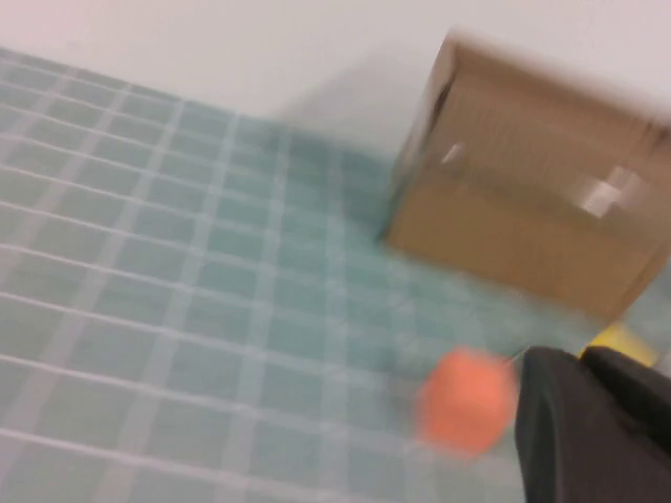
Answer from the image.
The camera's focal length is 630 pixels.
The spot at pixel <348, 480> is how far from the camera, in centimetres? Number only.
31.8
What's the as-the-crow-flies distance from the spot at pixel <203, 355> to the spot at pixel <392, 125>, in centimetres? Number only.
35.1
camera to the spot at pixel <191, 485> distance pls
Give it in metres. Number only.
0.286
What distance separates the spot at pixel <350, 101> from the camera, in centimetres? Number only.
60.4
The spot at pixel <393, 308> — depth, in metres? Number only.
0.446
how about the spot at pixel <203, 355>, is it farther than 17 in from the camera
No.
